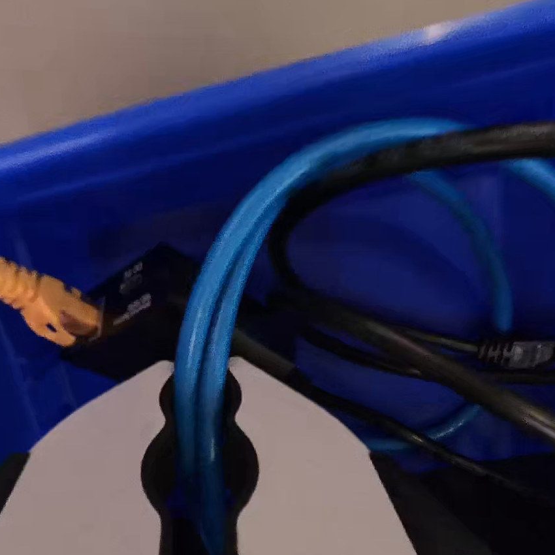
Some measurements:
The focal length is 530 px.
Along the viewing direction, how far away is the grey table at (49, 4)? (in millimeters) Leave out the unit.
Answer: 211
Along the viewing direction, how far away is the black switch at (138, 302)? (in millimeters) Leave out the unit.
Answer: 136
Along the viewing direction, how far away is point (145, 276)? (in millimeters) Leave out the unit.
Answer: 141
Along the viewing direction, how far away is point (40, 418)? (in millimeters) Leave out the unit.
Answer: 144
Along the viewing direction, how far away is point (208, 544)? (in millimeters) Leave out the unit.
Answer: 109
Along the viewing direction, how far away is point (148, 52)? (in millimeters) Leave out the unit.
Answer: 215
